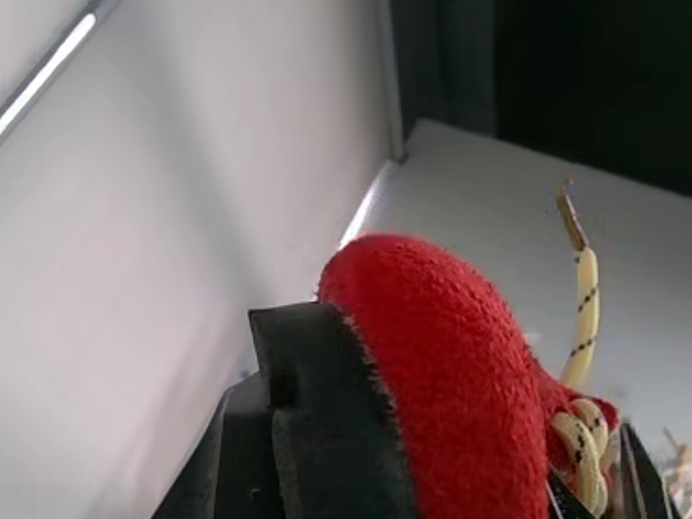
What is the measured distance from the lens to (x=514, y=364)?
0.068 m

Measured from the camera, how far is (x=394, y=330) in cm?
7.1

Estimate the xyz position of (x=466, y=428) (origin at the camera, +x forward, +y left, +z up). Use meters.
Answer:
(0.062, -0.010, -0.014)

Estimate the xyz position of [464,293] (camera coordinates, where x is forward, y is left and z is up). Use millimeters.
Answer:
(72, -11, -3)

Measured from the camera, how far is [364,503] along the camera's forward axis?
0.059m

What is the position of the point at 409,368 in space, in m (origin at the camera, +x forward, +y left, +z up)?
(0.068, -0.006, -0.010)

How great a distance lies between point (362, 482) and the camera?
0.060 m

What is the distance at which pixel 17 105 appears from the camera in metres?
1.175

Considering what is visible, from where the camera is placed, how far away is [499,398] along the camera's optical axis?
0.211 feet

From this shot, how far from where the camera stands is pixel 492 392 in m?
0.064

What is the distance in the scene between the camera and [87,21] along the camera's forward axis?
4.186ft

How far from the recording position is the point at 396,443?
0.063 metres
